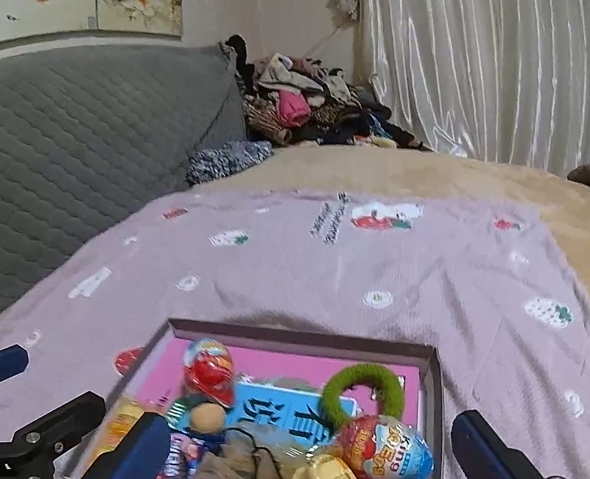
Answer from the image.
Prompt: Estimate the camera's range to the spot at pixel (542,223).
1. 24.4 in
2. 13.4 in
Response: 1. 24.4 in

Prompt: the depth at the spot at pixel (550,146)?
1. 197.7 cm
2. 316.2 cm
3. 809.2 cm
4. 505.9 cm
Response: 1. 197.7 cm

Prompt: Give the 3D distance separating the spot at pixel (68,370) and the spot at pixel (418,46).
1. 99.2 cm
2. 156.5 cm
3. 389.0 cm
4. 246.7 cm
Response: 4. 246.7 cm

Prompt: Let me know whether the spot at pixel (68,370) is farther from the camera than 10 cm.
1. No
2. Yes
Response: 2. Yes

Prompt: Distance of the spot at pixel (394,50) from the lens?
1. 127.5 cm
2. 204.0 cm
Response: 2. 204.0 cm

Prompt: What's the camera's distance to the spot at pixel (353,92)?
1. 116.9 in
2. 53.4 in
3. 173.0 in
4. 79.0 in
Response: 4. 79.0 in

